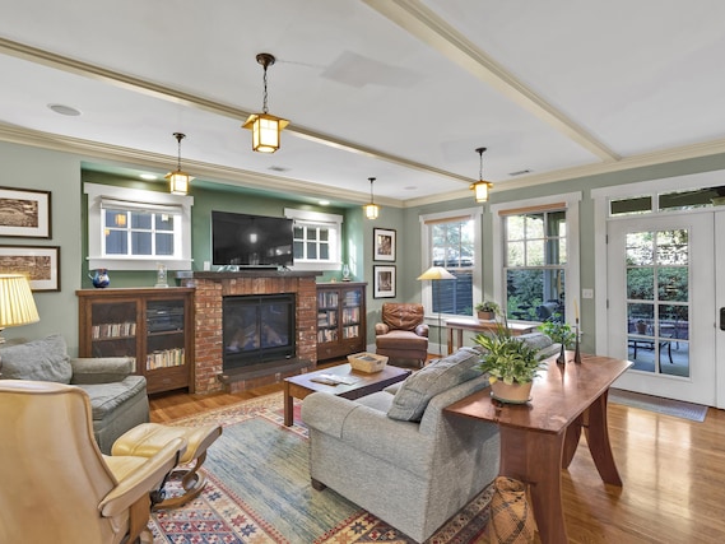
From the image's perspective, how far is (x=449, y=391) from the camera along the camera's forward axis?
6.37ft

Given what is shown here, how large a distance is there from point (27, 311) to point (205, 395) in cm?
229

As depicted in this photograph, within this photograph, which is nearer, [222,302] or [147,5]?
[147,5]

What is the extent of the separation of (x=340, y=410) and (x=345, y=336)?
3927 millimetres

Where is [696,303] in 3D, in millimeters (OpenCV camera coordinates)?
(3391, 324, 4124)

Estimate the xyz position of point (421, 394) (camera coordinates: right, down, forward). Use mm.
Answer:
(283, 598, 1924)

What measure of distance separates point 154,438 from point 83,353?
6.51 feet

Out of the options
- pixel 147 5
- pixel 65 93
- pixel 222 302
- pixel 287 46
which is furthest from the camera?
pixel 222 302

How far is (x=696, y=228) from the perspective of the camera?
4104mm

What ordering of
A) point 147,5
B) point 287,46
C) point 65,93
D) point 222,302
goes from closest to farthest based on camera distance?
point 147,5 → point 287,46 → point 65,93 → point 222,302

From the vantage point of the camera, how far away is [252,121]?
220 cm

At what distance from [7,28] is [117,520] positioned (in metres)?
2.42

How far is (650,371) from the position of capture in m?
4.40

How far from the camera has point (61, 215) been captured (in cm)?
351

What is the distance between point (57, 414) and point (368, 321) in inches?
208

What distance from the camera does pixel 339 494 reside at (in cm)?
234

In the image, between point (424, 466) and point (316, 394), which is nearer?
point (424, 466)

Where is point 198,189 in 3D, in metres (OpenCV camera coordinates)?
(-2.10, -1.06, 4.89)

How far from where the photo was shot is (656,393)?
4361 mm

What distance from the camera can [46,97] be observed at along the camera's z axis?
266 cm

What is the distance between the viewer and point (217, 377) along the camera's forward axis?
4.44 m

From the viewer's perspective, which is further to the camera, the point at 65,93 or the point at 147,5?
the point at 65,93

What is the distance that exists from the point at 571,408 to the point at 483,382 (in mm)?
467
